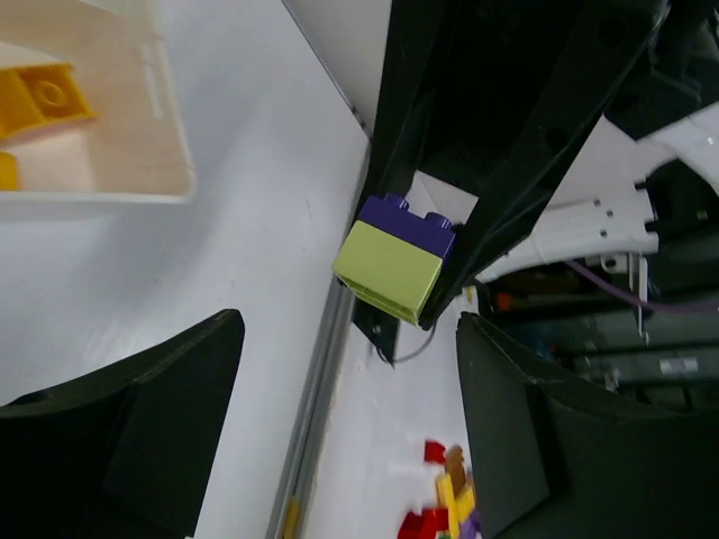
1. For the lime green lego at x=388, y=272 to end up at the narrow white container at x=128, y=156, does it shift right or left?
Left
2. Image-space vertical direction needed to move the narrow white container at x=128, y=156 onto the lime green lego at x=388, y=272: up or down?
Down
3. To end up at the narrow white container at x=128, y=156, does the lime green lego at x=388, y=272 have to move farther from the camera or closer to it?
Farther
